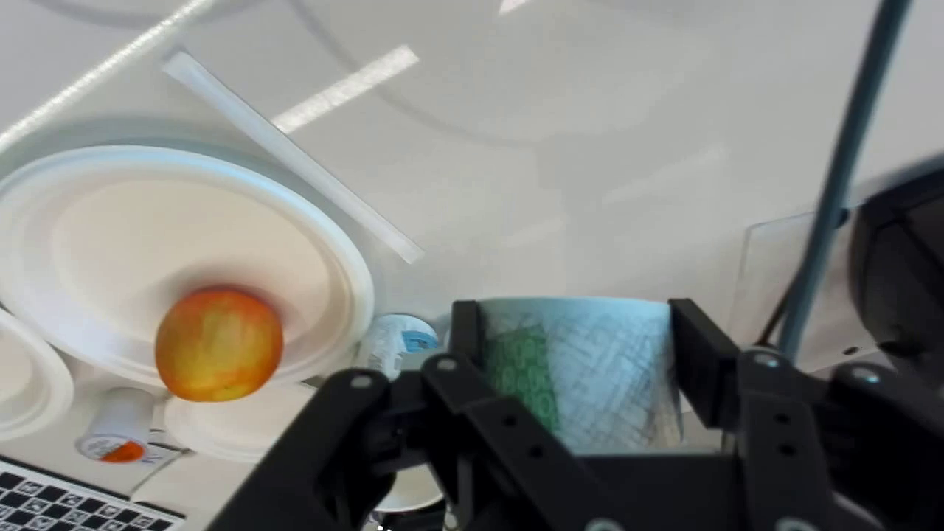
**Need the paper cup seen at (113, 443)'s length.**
6 cm

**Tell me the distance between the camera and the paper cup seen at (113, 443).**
41 cm

